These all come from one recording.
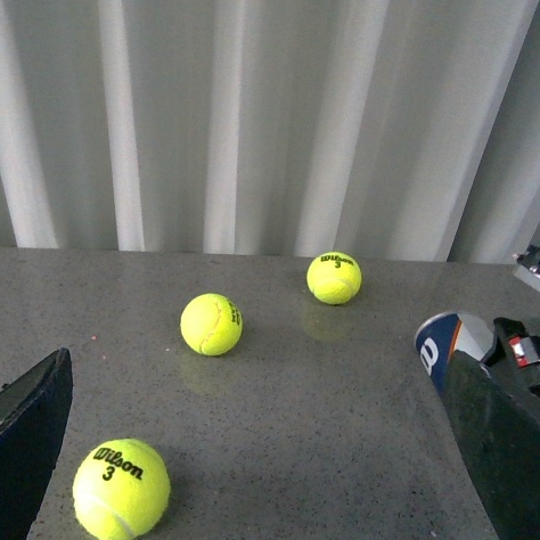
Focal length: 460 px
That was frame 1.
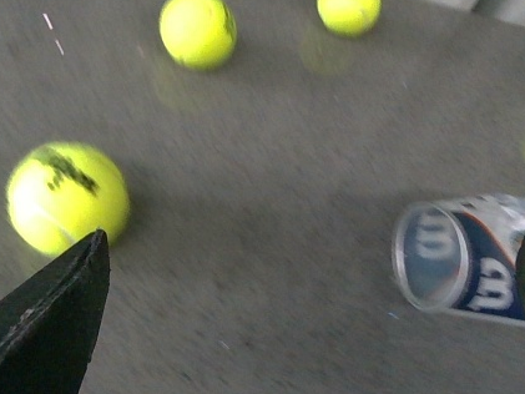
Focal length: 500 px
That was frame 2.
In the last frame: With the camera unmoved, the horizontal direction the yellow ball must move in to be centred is right.
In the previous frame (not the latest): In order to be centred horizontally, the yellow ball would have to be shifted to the right.
